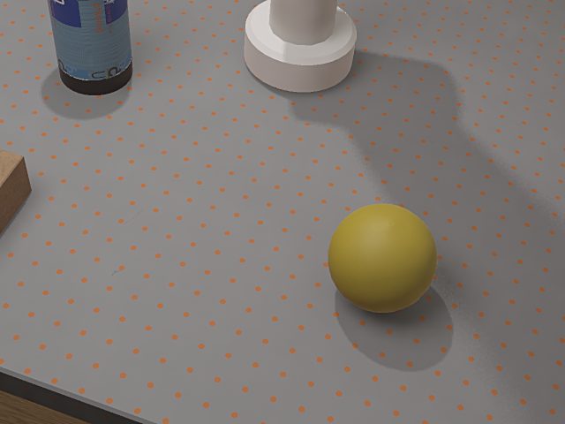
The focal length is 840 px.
So how far is the spot at (26, 305) from the ball at (382, 258)? Write numbers in words. two hundred eighteen millimetres
How far back from the lens is the ball at (382, 258)? Write numbers in words. four hundred seventy-nine millimetres
Camera distance of the spot at (26, 305)? Write numbers in words. five hundred ten millimetres
Estimate the distance between the camera and the spot at (152, 98). Write numbers in words. six hundred thirty-seven millimetres
Let me know the depth of the spot at (342, 206). Write numbers in words. five hundred eighty-one millimetres
